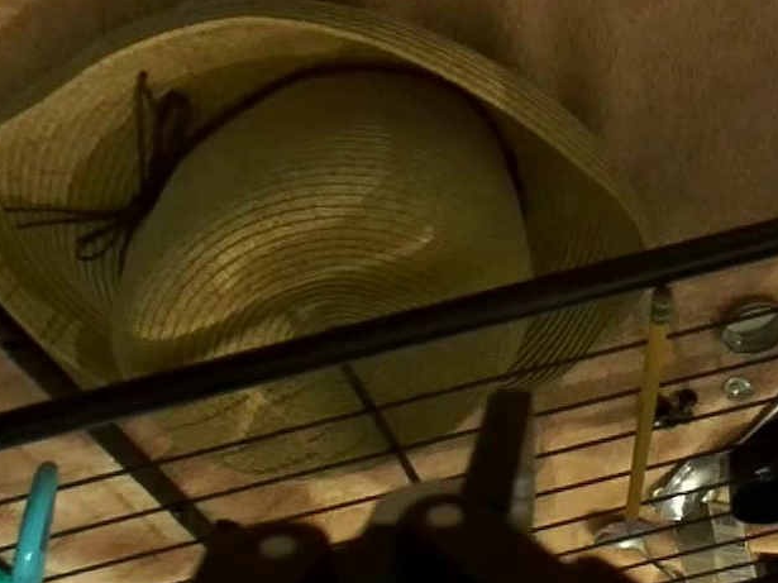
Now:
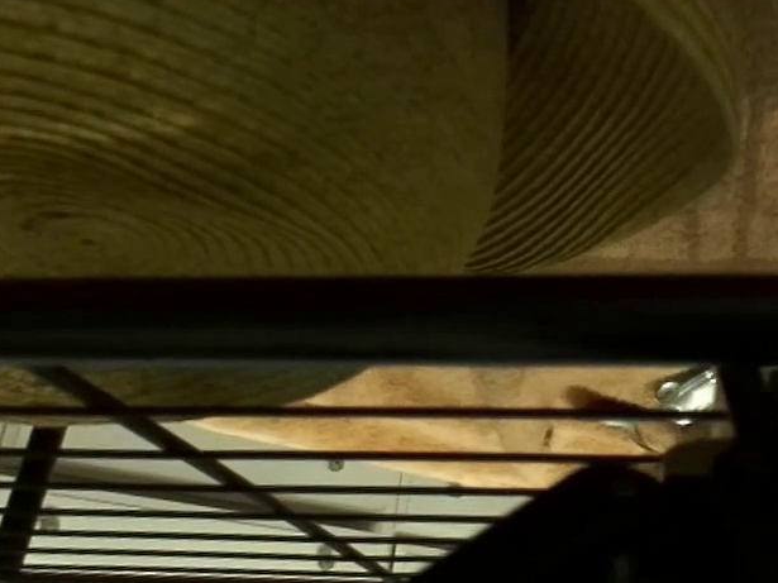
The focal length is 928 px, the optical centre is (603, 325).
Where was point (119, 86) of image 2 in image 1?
[388, 237]
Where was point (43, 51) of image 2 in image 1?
[361, 226]
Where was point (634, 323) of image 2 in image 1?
[614, 275]
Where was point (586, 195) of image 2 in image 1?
[575, 316]
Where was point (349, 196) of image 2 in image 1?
[476, 279]
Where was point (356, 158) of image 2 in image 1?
[478, 260]
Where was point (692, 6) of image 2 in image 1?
[609, 174]
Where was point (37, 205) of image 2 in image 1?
[328, 320]
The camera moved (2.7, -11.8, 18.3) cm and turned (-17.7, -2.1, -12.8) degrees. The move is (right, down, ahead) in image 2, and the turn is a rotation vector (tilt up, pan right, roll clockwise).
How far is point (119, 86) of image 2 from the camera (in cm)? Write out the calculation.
In image 1: (388, 237)
Lens distortion: small
With the camera's turn undone = (388, 237) rotated by (17.7, 2.1, 12.8) degrees = (467, -114)
Parallax in x = 467 - 119 = 348 px
Pixels from centre = 467 - 603 = -136 px
Depth = (focal length * move right - pixels from centre * move ahead) / parallax = (928 * 2.7 - (-136) * 18.3) / 348 = (2505.6 - (-2488.8)) / 348 = 4994.4 / 348 = 14.4 cm
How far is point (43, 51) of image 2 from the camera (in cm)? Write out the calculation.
In image 1: (361, 226)
Lens distortion: small
With the camera's turn undone = (361, 226) rotated by (17.7, 2.1, 12.8) degrees = (440, -134)
Parallax in x = 440 - 43 = 397 px
Pixels from centre = 440 - 603 = -163 px
Depth = (focal length * move right - pixels from centre * move ahead) / parallax = (928 * 2.7 - (-163) * 18.3) / 397 = (2505.6 - (-2982.9)) / 397 = 5488.5 / 397 = 13.8 cm
